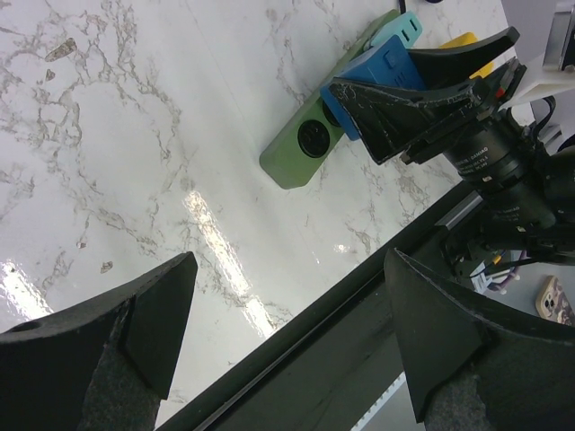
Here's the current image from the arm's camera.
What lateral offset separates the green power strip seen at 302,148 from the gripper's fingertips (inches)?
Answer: right by 0.4 in
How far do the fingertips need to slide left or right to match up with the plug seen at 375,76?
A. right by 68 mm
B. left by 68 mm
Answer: A.
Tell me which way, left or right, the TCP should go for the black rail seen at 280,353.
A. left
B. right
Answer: A.
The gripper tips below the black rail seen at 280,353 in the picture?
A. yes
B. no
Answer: B.
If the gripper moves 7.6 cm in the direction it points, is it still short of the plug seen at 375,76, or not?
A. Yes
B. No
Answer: A.
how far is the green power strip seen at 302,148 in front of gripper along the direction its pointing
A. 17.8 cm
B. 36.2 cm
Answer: A.
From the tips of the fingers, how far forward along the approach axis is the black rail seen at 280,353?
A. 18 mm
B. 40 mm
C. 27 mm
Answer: B.
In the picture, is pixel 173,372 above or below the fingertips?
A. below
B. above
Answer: A.
